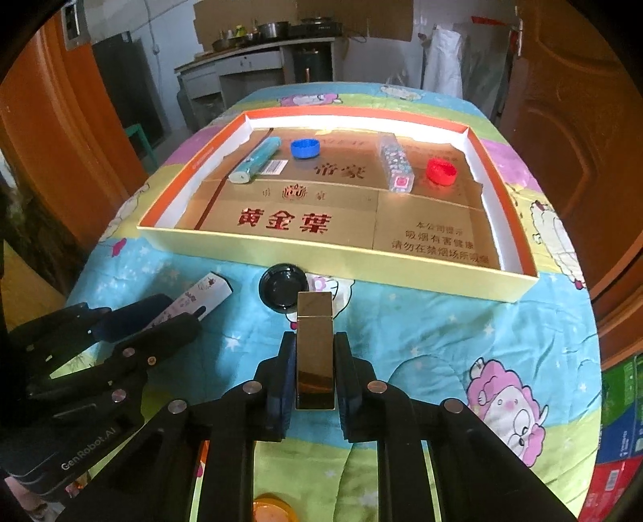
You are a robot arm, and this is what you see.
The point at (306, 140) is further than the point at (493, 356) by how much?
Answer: 114 mm.
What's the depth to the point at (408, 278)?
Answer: 139 mm.
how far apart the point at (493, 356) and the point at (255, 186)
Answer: 229 mm.
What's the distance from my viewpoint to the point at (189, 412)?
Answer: 64 mm.
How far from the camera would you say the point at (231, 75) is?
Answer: 1292 mm.
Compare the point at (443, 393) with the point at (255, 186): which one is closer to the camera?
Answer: The point at (443, 393).
